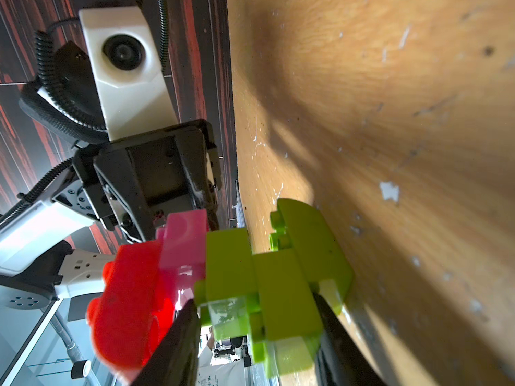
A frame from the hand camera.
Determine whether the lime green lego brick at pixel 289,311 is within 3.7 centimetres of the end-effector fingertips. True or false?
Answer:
true
